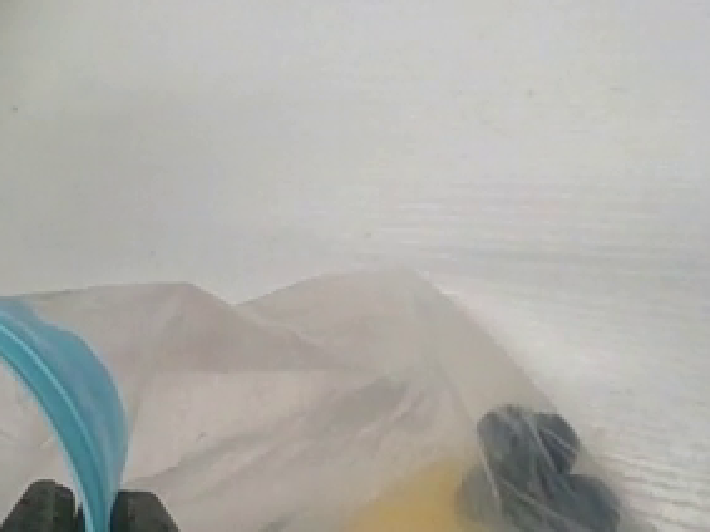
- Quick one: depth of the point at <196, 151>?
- 43.9 centimeters
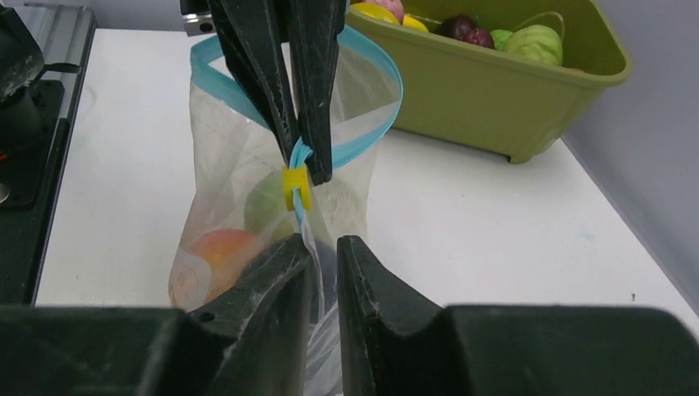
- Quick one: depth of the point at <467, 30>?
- 63.4 centimeters
